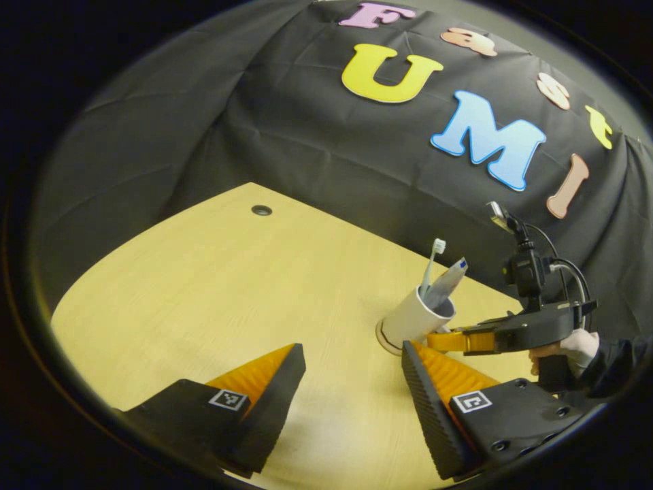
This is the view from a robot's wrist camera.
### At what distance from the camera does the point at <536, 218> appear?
I'd say 55.1 centimeters.

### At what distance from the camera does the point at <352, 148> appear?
I'd say 72.0 centimeters.

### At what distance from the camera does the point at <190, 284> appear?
I'd say 28.5 centimeters.

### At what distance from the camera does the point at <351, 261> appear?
I'd say 49.2 centimeters.

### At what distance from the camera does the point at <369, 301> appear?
I'd say 39.5 centimeters.

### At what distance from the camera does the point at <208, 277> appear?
I'd say 31.3 centimeters.

